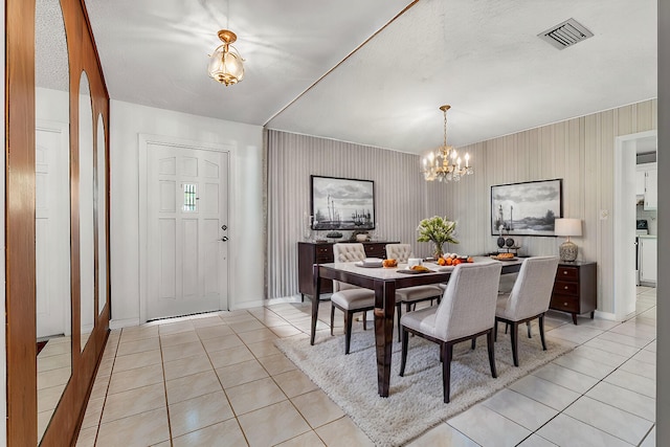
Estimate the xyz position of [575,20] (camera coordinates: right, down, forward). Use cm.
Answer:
(168, -142, 223)

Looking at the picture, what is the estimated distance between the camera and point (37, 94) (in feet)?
3.83

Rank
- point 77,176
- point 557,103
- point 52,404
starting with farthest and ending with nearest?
point 557,103, point 77,176, point 52,404

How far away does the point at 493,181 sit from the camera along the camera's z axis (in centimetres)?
513

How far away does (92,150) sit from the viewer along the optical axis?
2.44 meters

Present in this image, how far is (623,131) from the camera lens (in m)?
3.74

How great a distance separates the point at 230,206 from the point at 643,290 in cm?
703

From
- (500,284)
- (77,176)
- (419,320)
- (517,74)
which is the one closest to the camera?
(77,176)

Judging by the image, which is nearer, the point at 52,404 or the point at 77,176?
the point at 52,404

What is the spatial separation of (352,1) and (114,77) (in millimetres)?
2465

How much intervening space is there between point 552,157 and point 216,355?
482cm

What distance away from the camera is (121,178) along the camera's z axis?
12.0ft

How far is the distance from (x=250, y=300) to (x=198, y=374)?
1.99 meters

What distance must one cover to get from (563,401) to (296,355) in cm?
196

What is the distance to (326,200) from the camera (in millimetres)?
5109

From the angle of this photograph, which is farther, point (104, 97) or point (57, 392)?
point (104, 97)

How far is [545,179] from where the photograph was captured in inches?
176

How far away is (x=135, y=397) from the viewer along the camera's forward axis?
2164mm

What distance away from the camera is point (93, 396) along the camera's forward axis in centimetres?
217

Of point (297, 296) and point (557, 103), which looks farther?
point (297, 296)

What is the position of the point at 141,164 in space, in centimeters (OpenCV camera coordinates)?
(-228, -69, 377)

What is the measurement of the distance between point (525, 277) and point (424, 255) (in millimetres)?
3513

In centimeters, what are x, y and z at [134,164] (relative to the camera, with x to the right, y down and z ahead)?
(-235, -69, 374)
